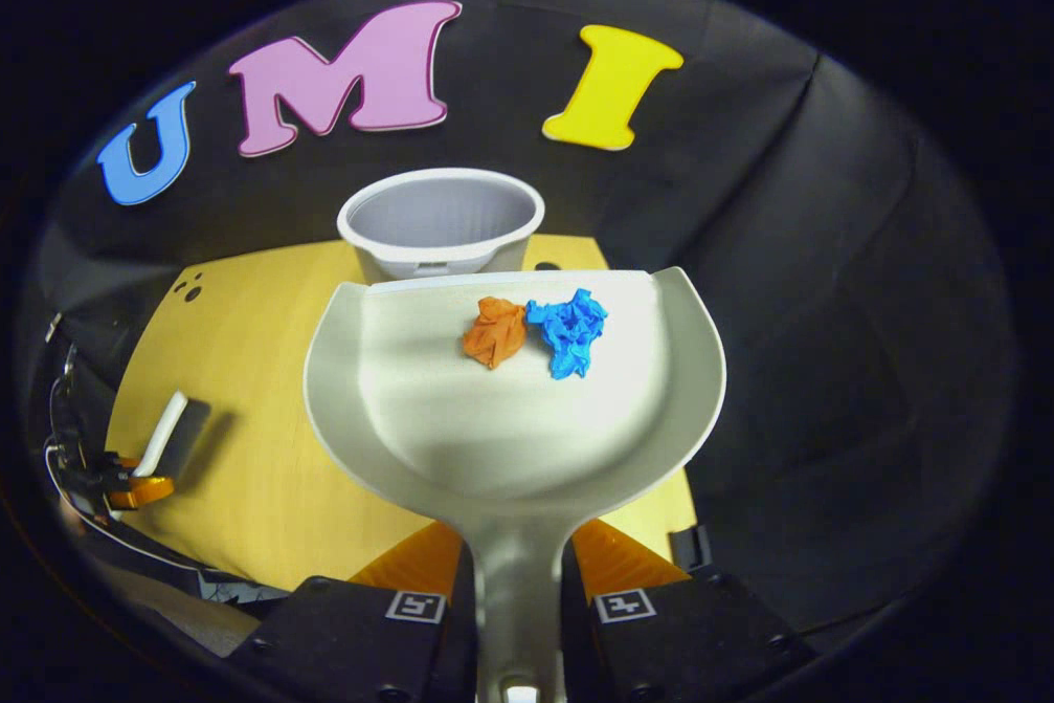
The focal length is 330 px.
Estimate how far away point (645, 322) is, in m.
0.185
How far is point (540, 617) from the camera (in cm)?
7.4
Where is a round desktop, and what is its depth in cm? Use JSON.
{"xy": [252, 398], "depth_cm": 37.3}
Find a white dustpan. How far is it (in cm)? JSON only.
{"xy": [493, 419], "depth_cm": 16.6}
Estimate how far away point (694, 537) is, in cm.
33.0
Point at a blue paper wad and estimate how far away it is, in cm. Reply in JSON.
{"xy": [568, 329], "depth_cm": 17.8}
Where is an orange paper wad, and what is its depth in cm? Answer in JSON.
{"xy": [495, 331], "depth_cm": 17.7}
